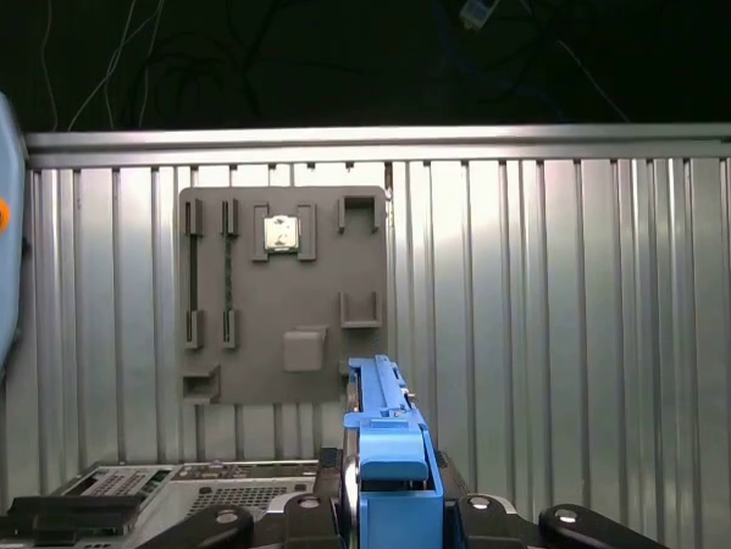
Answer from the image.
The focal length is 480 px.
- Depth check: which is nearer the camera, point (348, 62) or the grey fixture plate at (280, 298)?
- the grey fixture plate at (280, 298)
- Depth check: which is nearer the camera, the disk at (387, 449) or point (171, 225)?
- the disk at (387, 449)
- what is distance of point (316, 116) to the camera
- 131.8 centimeters
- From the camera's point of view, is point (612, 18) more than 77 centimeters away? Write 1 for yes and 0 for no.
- 1
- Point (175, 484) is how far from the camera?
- 42.0 centimeters
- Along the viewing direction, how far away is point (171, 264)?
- 48.6 centimeters
